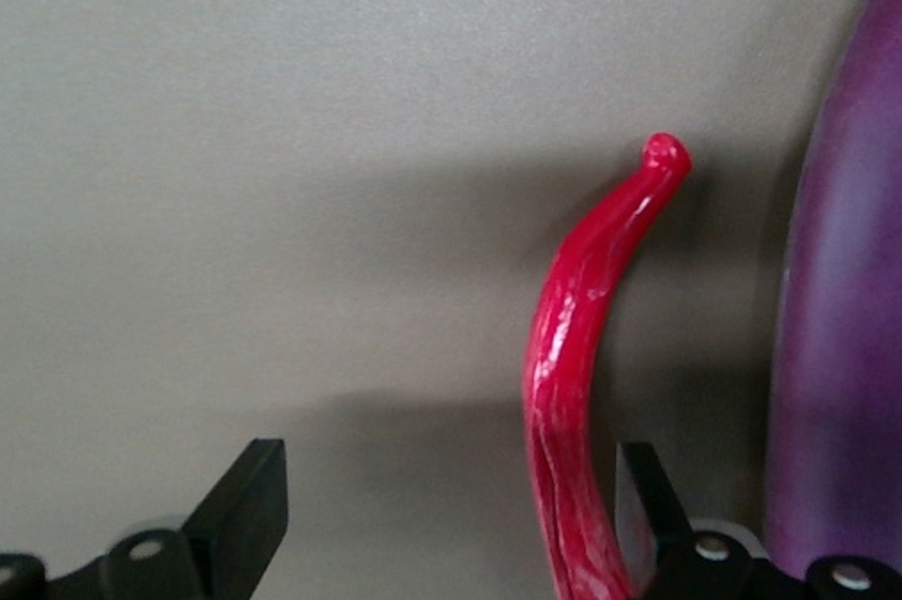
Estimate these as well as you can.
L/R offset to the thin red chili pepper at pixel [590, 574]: right: 3.3 cm
